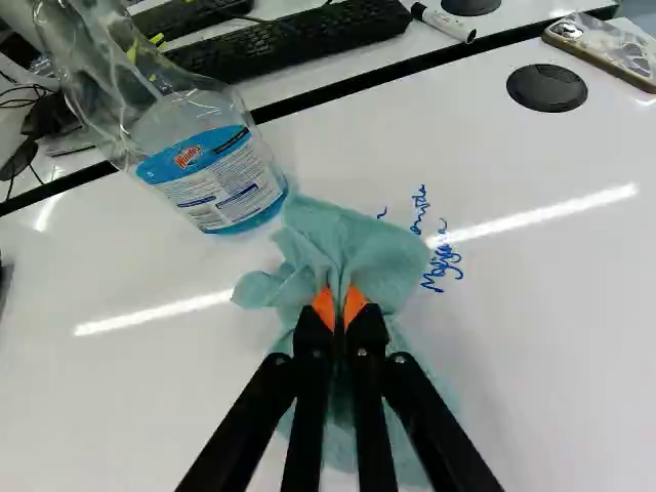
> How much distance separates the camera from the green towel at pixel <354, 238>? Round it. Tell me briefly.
Approximately 17 centimeters.
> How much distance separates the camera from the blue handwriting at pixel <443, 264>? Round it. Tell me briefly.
Approximately 23 centimeters.
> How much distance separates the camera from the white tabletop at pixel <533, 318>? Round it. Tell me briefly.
Approximately 20 centimeters.
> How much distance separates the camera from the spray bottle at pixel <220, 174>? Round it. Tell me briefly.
Approximately 21 centimeters.
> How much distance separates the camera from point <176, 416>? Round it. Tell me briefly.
Approximately 22 centimeters.
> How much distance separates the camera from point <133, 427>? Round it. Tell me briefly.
Approximately 22 centimeters.
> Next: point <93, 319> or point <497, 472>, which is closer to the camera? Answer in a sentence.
Point <497, 472> is closest.
